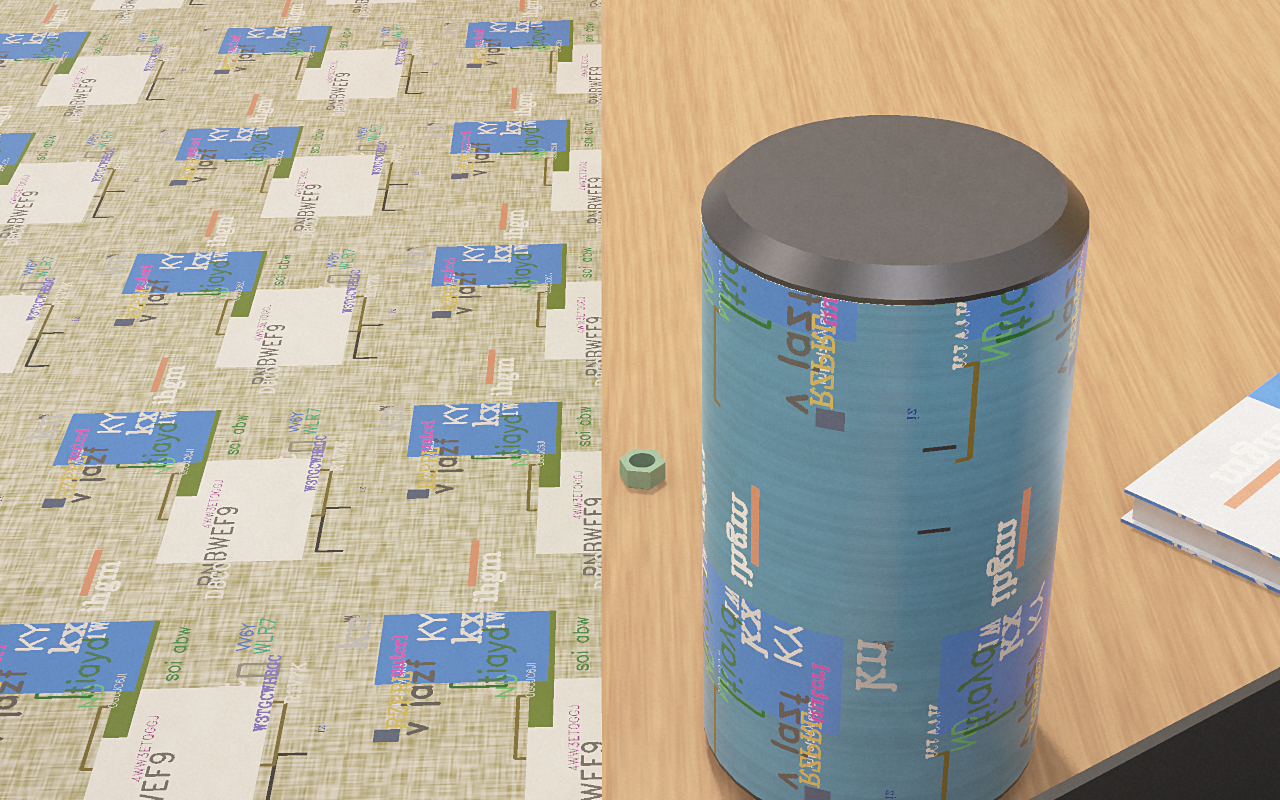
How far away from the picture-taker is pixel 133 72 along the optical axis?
282.1 cm

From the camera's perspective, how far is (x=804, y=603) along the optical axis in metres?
0.367

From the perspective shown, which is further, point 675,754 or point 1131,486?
point 1131,486

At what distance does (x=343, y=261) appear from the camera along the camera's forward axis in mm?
2349

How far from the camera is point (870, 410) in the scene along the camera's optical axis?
0.342 meters

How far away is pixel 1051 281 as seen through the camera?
33.9cm

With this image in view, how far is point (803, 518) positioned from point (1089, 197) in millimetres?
296

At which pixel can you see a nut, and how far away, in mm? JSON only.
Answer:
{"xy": [642, 468], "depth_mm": 494}

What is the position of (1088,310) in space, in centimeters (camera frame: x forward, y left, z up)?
(56.5, -12.1, 2.4)

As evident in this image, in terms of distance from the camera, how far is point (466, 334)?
2204 millimetres

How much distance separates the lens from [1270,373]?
53.5 centimetres

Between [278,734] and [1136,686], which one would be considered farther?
[278,734]

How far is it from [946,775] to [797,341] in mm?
96

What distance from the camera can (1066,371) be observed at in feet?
1.172

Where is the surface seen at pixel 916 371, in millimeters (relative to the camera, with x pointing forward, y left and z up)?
(337, -45, 5)

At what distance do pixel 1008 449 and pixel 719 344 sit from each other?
5.2 centimetres

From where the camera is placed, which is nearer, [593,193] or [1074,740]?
[1074,740]

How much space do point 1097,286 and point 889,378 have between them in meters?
0.254
